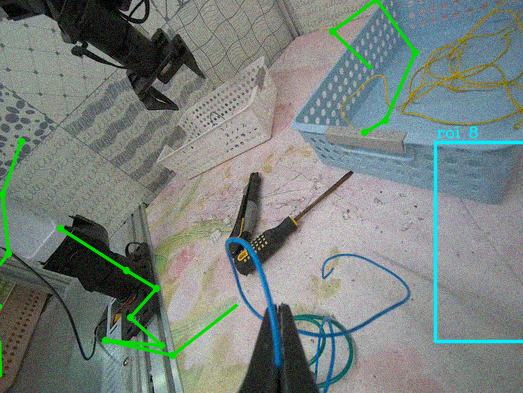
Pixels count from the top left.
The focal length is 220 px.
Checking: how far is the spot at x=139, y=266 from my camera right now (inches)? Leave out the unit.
17.0
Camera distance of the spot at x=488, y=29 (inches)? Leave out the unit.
10.6
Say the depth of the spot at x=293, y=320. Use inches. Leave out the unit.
3.3
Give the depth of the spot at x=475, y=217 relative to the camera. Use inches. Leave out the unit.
7.0
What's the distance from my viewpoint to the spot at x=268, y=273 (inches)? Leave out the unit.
10.9
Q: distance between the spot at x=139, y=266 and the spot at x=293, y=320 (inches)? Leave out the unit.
17.0
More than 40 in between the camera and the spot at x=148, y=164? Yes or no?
No.
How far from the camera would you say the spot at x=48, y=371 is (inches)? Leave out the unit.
17.8
